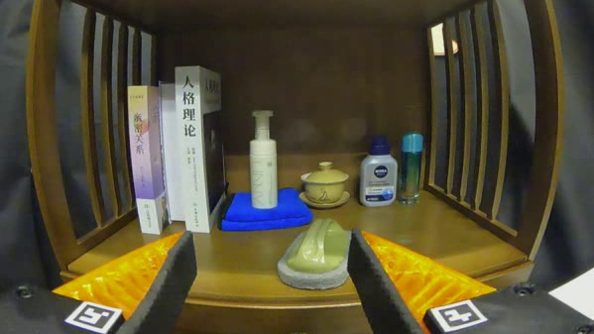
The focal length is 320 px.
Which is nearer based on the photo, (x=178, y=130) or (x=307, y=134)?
(x=178, y=130)

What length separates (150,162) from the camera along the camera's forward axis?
406mm

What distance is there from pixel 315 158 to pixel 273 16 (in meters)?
0.31

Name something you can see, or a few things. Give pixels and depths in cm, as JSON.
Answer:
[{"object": "green brush", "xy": [315, 255], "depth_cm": 32.3}, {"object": "cabinet", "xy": [290, 294], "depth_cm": 31.2}, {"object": "pump bottle", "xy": [263, 160], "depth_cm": 51.2}, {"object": "lidded cup", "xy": [323, 183], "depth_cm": 53.2}, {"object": "countertop", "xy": [429, 233], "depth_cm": 43.1}]

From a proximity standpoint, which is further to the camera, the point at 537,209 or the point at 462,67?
the point at 462,67

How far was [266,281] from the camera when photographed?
1.102ft

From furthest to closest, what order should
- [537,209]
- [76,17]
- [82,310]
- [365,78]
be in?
[76,17] → [365,78] → [537,209] → [82,310]

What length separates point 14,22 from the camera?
1.917ft

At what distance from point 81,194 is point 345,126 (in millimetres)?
804

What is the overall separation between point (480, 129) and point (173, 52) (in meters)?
0.56

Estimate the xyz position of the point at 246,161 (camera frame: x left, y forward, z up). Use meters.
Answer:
(0.096, 0.615, 0.012)

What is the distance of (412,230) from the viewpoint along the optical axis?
450 millimetres

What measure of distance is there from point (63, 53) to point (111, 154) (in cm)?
66.9

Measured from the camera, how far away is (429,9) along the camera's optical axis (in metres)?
0.43

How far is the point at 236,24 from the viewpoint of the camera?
1.678 ft

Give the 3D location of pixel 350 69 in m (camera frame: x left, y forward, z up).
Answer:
(-0.104, 0.585, 0.208)

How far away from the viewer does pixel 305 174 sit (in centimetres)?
58.5

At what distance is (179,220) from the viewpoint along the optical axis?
0.48 meters
